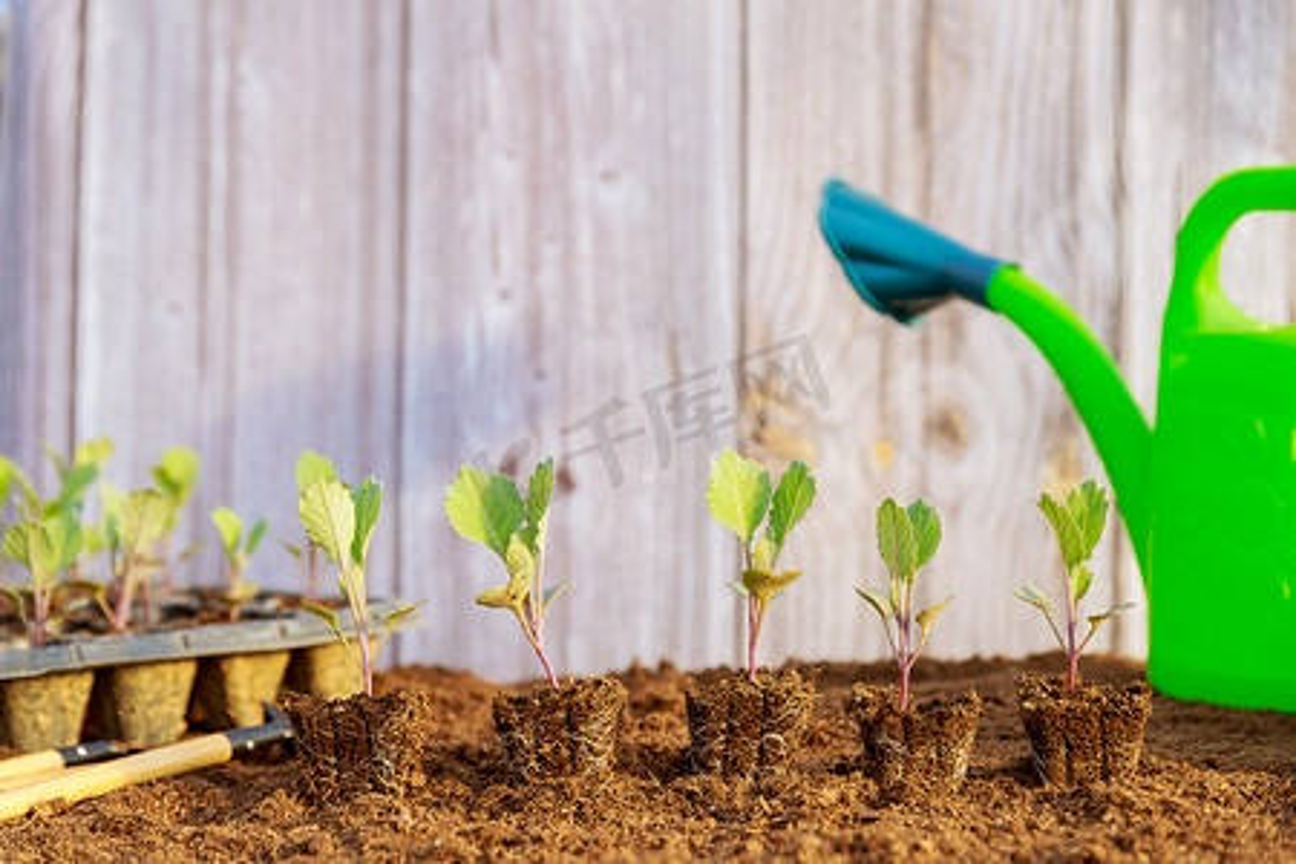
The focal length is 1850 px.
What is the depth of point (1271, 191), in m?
0.74
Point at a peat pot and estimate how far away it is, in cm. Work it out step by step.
Pixel: (747, 724)
Edges: (689, 741), (813, 701)
Size in the image = √((813 - 689)² + (741 - 701)²) = 130 px
Real size ≈ 4.7 cm
Distance = focal length × real size / size in the image = 1850 × 4.7 / 130 = 66.9 cm
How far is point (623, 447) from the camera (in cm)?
107.3
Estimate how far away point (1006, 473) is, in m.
1.09
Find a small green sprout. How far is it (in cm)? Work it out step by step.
Pixel: (744, 516)
Edges: (753, 459), (753, 681)
Size in the image = 681 - 459 = 222 px
Real size ≈ 8.1 cm
Distance = focal length × real size / size in the image = 1850 × 8.1 / 222 = 67.5 cm
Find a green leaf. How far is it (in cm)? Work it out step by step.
Pixel: (738, 493)
Edges: (730, 447), (747, 545)
Size in the image = √((747 - 730)² + (545 - 447)²) = 99 px
Real size ≈ 3.6 cm
Distance = focal length × real size / size in the image = 1850 × 3.6 / 99 = 67.3 cm
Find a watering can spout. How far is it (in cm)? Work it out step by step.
Pixel: (1000, 286)
Edges: (828, 185), (1147, 453)
Size in the image = √((1147 - 828)² + (453 - 185)²) = 417 px
Real size ≈ 19.7 cm
Distance = focal length × real size / size in the image = 1850 × 19.7 / 417 = 87.4 cm
